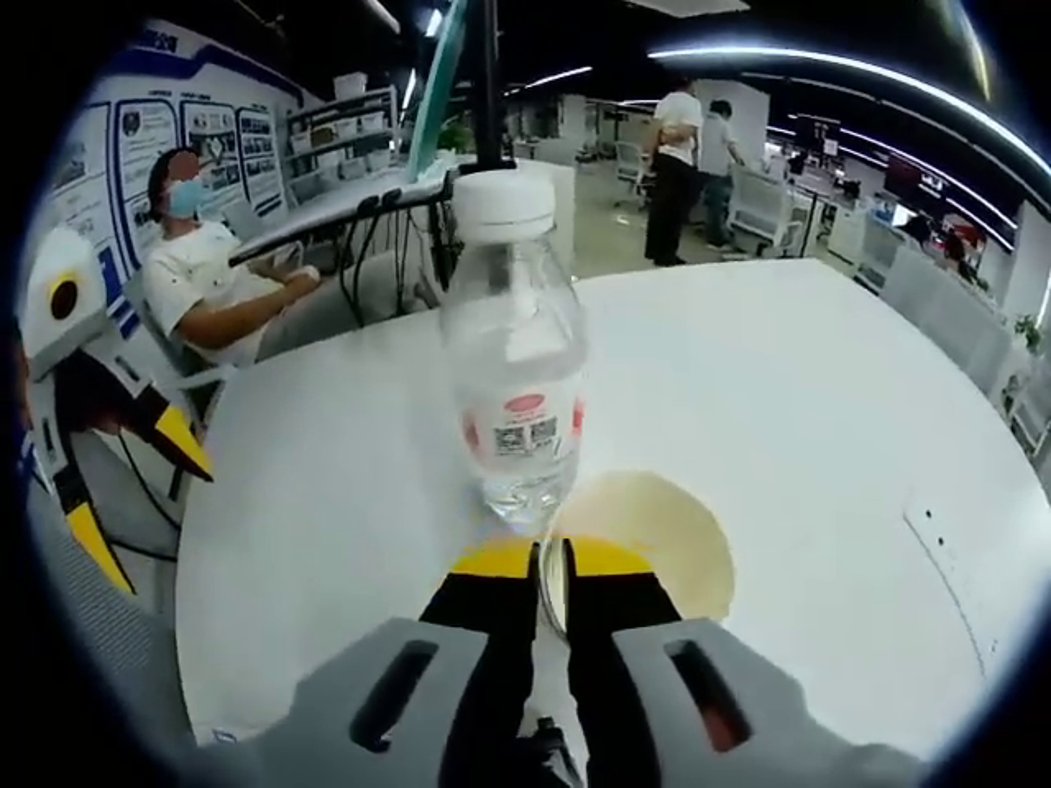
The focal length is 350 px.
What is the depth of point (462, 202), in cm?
9.0
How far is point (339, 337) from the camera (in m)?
0.344
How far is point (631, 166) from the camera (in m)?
3.700
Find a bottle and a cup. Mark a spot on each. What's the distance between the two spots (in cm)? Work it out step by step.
Bottle: at (518, 380), depth ≈ 11.3 cm
Cup: at (649, 542), depth ≈ 11.5 cm
Offset in the image plane ≈ 7.7 cm
Depth offset = 11.5 − 11.3 = 0.2 cm
Total distance = √(offset in the image plane² + depth offset²) = √(7.7² + 0.2²) = 7.7 cm
